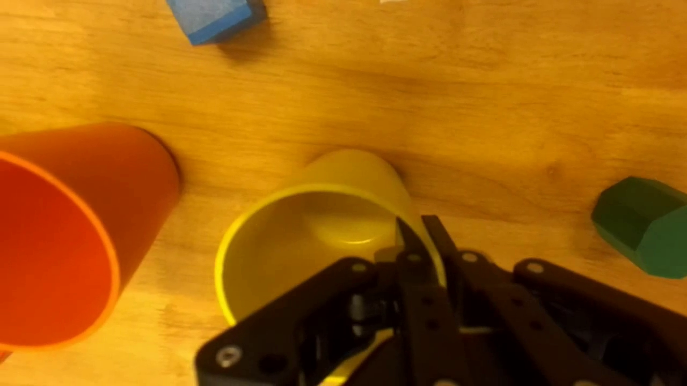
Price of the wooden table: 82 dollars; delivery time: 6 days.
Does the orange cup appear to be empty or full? The orange cup appears to be empty.
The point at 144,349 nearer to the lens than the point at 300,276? nope
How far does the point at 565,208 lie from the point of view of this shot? 21.4 centimetres
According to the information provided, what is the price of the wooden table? The price of the wooden table is 82 dollars.
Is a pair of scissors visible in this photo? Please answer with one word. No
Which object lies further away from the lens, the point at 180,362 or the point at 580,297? the point at 180,362
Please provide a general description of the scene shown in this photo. The photo shows a wooden surface with an orange cup on the left and a yellow cup near the centre. A black mechanical gripper extends from the lower edge and overlaps the yellow cup. A blue block is partly visible at the top, and a green object with flat, angular faces is at the right edge.
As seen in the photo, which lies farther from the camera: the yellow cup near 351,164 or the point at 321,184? the yellow cup near 351,164
